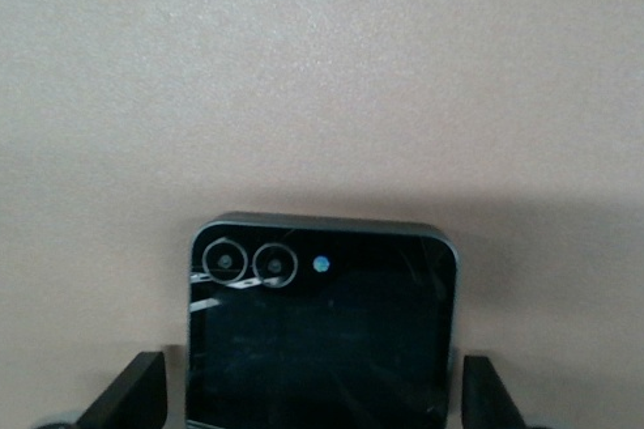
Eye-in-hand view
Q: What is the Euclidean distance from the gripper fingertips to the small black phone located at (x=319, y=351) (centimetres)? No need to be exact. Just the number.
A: 3
